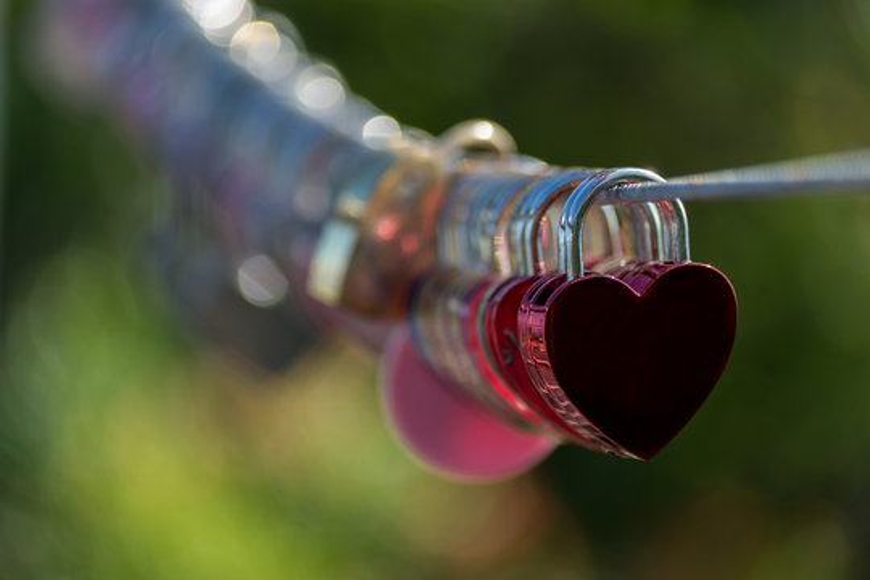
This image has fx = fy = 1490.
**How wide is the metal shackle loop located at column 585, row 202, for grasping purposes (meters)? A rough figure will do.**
It measures about 0.03 meters.

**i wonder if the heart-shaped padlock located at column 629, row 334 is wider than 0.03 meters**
yep

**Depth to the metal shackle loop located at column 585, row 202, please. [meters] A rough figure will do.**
Close to 0.31 meters.

